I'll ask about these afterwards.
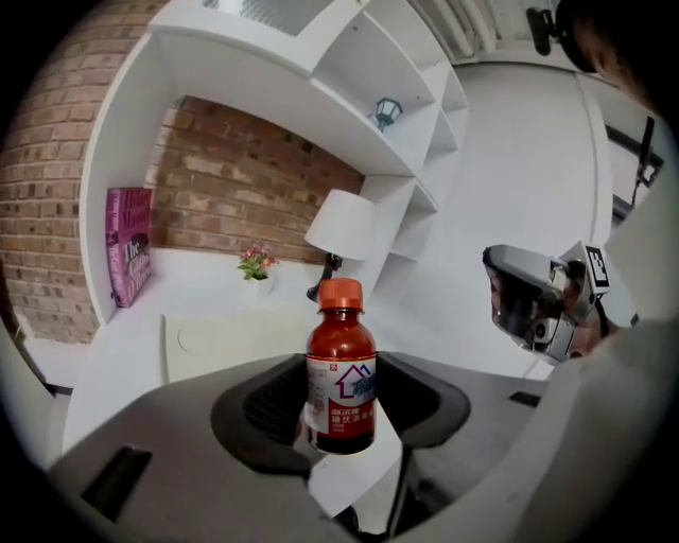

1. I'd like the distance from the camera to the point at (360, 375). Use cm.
9.2 centimetres
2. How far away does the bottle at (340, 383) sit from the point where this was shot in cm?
8.8 centimetres
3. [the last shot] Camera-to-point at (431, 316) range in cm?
64.5 centimetres
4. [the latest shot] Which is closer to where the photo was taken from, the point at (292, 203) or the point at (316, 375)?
The point at (316, 375)
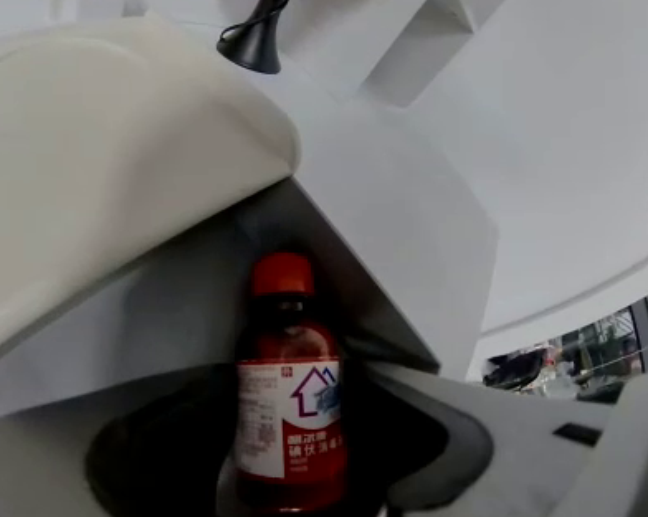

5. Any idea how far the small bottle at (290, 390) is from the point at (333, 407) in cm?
1.9 centimetres
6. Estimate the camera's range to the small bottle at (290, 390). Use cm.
8.5 centimetres
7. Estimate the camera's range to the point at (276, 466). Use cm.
7.9 centimetres
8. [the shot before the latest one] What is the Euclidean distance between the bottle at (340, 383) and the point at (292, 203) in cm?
60.8 centimetres
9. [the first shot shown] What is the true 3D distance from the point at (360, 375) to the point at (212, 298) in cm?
43.9 centimetres
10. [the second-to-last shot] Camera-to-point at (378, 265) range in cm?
53.1 centimetres
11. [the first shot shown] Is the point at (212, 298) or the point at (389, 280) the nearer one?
The point at (212, 298)
